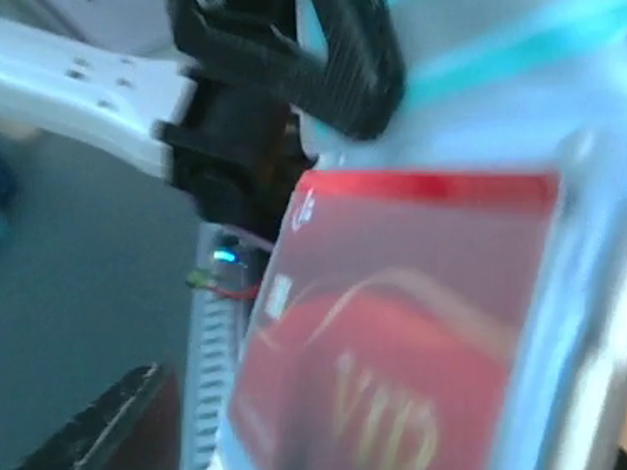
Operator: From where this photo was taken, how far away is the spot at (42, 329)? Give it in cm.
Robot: 59.8
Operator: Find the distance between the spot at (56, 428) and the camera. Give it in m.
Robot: 0.535
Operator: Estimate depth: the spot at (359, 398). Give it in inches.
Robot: 3.5
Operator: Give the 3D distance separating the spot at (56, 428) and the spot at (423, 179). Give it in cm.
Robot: 51.9
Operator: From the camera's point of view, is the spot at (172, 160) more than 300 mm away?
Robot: yes
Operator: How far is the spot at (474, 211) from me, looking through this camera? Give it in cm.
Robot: 7.8
